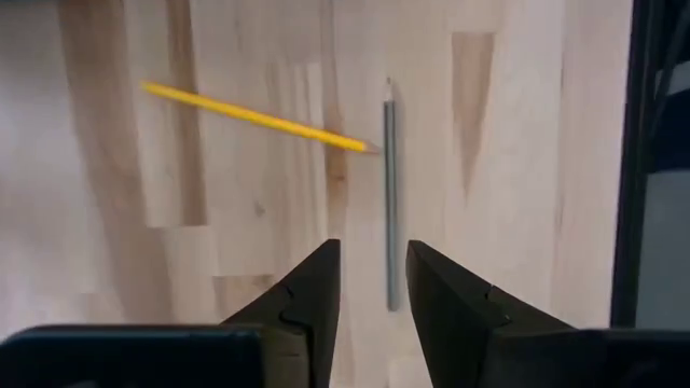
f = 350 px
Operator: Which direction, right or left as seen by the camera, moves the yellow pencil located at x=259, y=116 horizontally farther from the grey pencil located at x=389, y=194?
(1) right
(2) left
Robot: 2
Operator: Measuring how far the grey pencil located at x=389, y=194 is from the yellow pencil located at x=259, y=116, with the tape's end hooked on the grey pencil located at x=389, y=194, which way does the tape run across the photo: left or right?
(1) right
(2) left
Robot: 2
